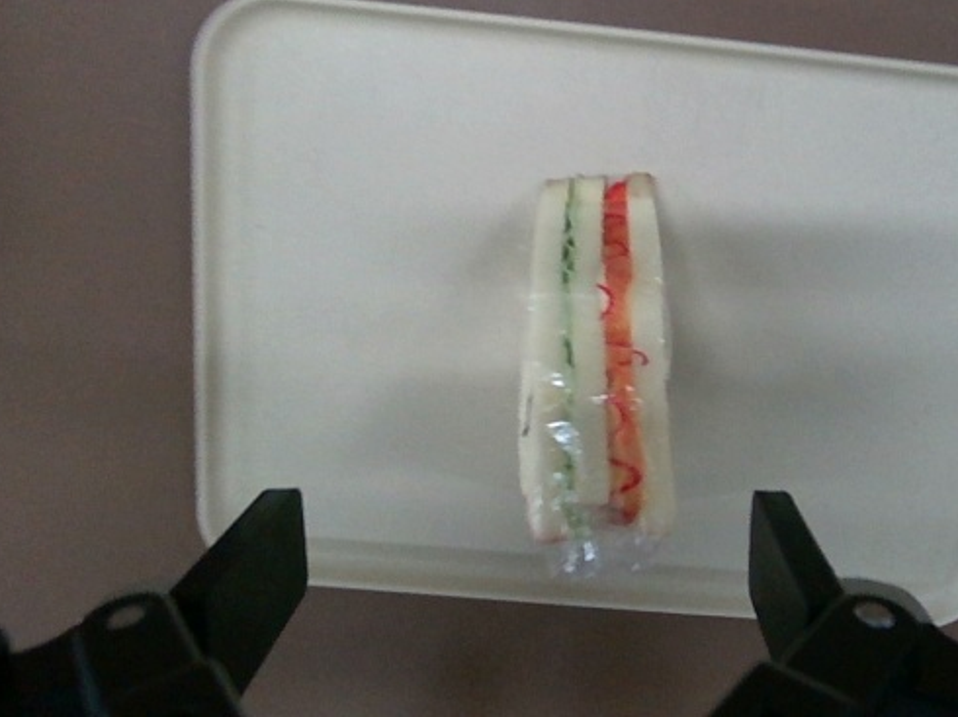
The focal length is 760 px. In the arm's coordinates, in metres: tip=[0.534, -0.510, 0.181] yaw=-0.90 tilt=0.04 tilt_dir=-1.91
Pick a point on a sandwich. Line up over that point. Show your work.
Sandwich: at (597, 378)
Going straight down, the gripper lands at: (547, 345)
Offset right in the picture ≈ 0.017 m
Offset up in the picture ≈ -0.009 m
Picture right, in the arm's axes = (cos(yaw), sin(yaw)) = (cos(-0.90), sin(-0.90)) = (0.622, -0.783)
Picture up, in the arm's axes = (-sin(yaw), cos(yaw)) = (0.783, 0.622)
Move = offset right × picture right + offset up × picture up = 0.017 × (0.622, -0.783) + (-0.009) × (0.783, 0.622) = (0.004, -0.019) m
New position = tip + move = (0.534, -0.510) + (0.004, -0.019) = (0.538, -0.529) m
Distance to move = √(0.004² + (-0.019)²) = 0.019 m
Lined up before the move (within 0.02 m)? 0.019 < 0.02, so yes
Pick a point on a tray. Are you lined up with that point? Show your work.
Tray: at (350, 290)
Going straight down, the gripper lands at: (547, 345)
Offset right in the picture ≈ -0.090 m
Offset up in the picture ≈ 0.005 m
Picture right, in the arm's axes = (cos(yaw), sin(yaw)) = (cos(-0.90), sin(-0.90)) = (0.622, -0.783)
Picture up, in the arm's axes = (-sin(yaw), cos(yaw)) = (0.783, 0.622)
Move = offset right × picture right + offset up × picture up = -0.090 × (0.622, -0.783) + 0.005 × (0.783, 0.622) = (-0.052, 0.074) m
New position = tip + move = (0.534, -0.510) + (-0.052, 0.074) = (0.482, -0.436) m
Distance to move = √((-0.052)² + 0.074²) = 0.090 m
Lined up (within 0.02 m)? 0.090 ≥ 0.02, so no
